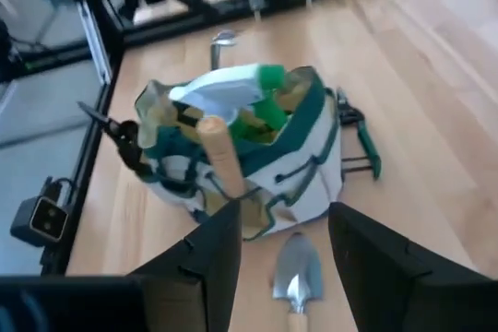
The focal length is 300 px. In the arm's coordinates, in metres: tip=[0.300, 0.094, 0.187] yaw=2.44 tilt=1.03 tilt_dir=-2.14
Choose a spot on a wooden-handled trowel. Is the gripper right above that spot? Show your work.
Wooden-handled trowel: pixel (296, 276)
Where the gripper would land: (321, 319)
Error right in the image ≈ -0.019 m
Error up in the image ≈ 0.039 m
Image right, in the arm's axes = (cos(yaw), sin(yaw)) = (cos(2.44), sin(2.44)) = (-0.764, 0.645)
Image up, in the arm's axes = (-sin(yaw), cos(yaw)) = (-0.645, -0.764)
Move = error right * image right + error up * image up = -0.019 * (-0.764, 0.645) + 0.039 * (-0.645, -0.764) = (-0.011, -0.042) m
New position = tip + move = (0.300, 0.094) + (-0.011, -0.042) = (0.289, 0.052) m
Length of the move = sqrt((-0.011)^2 + (-0.042)^2) = 0.043 m
Lined up (within 0.02 m)? 0.043 >= 0.02, so no
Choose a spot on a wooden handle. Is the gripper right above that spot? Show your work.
Wooden handle: pixel (218, 151)
Where the gripper would land: (321, 319)
Error right in the image ≈ -0.044 m
Error up in the image ≈ 0.065 m
Image right, in the arm's axes = (cos(yaw), sin(yaw)) = (cos(2.44), sin(2.44)) = (-0.764, 0.645)
Image up, in the arm's axes = (-sin(yaw), cos(yaw)) = (-0.645, -0.764)
Move = error right * image right + error up * image up = -0.044 * (-0.764, 0.645) + 0.065 * (-0.645, -0.764) = (-0.008, -0.078) m
New position = tip + move = (0.300, 0.094) + (-0.008, -0.078) = (0.292, 0.016) m
Length of the move = sqrt((-0.008)^2 + (-0.078)^2) = 0.078 m
Lined up (within 0.02 m)? 0.078 >= 0.02, so no
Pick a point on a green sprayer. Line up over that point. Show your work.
Green sprayer: pixel (243, 88)
Where the gripper would land: (321, 319)
Error right in the image ≈ -0.027 m
Error up in the image ≈ 0.106 m
Image right, in the arm's axes = (cos(yaw), sin(yaw)) = (cos(2.44), sin(2.44)) = (-0.764, 0.645)
Image up, in the arm's axes = (-sin(yaw), cos(yaw)) = (-0.645, -0.764)
Move = error right * image right + error up * image up = -0.027 * (-0.764, 0.645) + 0.106 * (-0.645, -0.764) = (-0.048, -0.098) m
New position = tip + move = (0.300, 0.094) + (-0.048, -0.098) = (0.252, -0.004) m
Length of the move = sqrt((-0.048)^2 + (-0.098)^2) = 0.109 m
Lined up before the move (within 0.02 m)? 0.109 >= 0.02, so no
